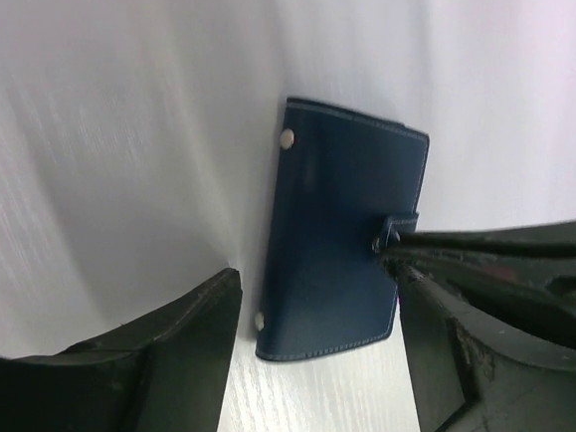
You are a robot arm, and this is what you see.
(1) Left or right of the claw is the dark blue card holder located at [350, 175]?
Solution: It's right for the dark blue card holder located at [350, 175].
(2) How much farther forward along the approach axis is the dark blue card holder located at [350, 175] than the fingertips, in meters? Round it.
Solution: That'd be 0.04 m.
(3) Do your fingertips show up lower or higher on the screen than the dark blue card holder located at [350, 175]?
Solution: In the image, the fingertips appear lower than the dark blue card holder located at [350, 175].
